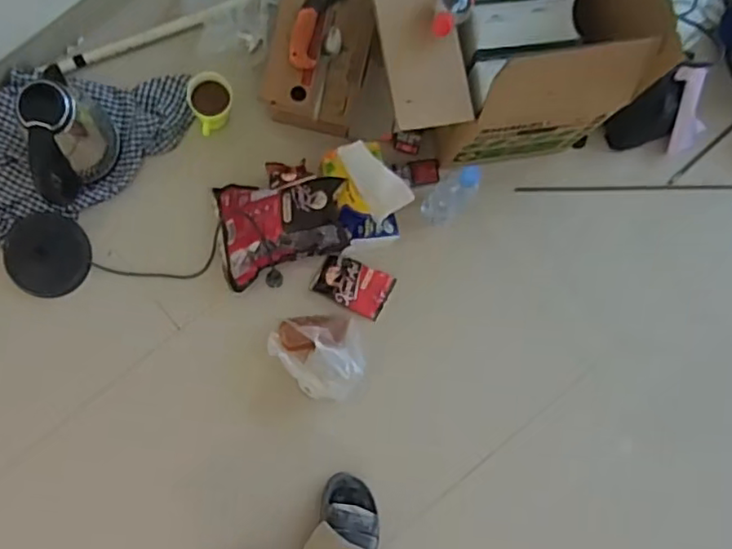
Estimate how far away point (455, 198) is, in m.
1.107
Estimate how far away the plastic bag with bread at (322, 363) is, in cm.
117.7
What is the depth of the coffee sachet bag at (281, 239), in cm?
117.3
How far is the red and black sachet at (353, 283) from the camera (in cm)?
123.9
